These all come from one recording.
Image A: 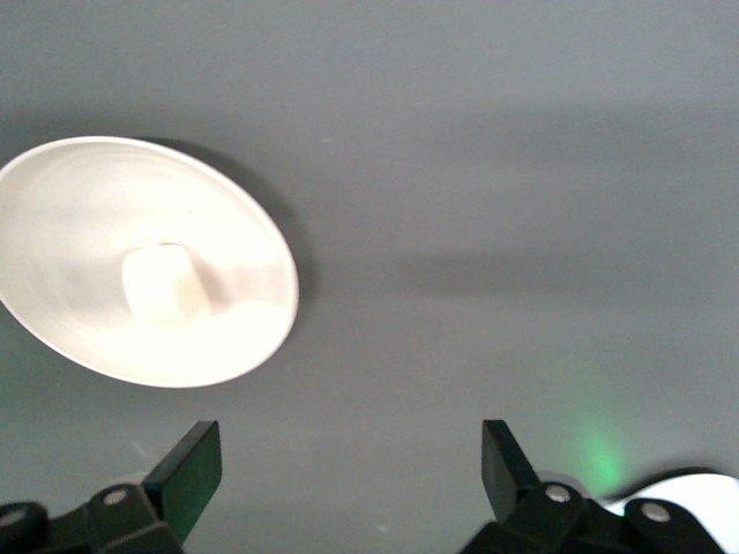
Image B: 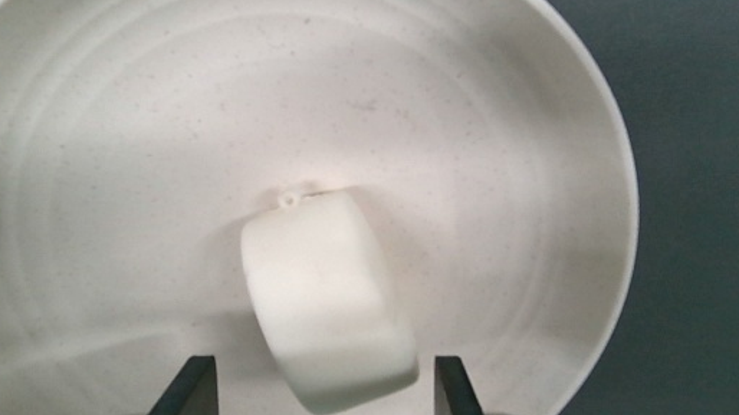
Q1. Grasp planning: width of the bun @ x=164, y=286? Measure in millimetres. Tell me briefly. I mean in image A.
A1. roughly 49 mm

